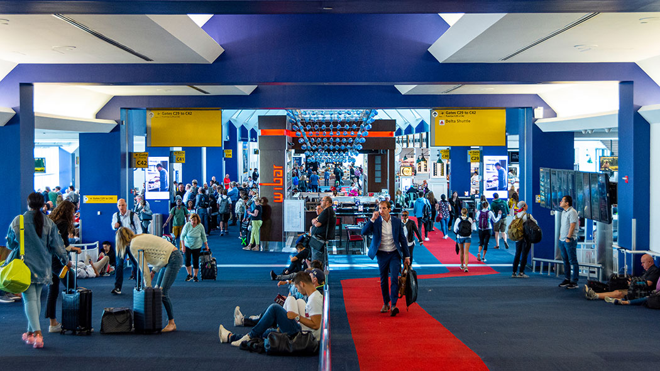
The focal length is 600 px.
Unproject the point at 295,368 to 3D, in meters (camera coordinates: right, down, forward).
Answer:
(-0.31, 1.65, 5.43)

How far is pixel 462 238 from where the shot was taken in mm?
12328

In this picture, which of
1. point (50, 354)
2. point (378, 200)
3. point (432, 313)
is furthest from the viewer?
point (378, 200)

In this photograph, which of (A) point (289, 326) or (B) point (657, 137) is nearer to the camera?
(A) point (289, 326)

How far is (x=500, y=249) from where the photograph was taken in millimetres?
16156

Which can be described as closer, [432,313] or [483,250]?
[432,313]

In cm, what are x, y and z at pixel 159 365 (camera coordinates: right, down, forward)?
(-153, 161, 541)

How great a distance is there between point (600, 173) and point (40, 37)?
8.73 m

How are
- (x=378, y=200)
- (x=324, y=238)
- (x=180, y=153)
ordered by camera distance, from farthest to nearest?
1. (x=180, y=153)
2. (x=378, y=200)
3. (x=324, y=238)

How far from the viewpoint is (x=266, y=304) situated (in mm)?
8688

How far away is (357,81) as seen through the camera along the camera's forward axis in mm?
9039

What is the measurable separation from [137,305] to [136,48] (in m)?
3.38

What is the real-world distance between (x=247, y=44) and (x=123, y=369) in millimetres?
5315

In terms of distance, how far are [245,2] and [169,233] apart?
1377 centimetres

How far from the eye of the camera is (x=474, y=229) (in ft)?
67.7

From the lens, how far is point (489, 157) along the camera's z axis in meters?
22.0

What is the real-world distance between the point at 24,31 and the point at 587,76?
7.81 m

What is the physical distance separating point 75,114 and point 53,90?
96 centimetres

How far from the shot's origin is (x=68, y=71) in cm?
914

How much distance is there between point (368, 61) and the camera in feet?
29.6

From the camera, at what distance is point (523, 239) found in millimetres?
11273

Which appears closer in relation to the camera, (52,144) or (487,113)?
(487,113)

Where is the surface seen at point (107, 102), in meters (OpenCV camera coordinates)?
(-4.81, -1.81, 13.05)
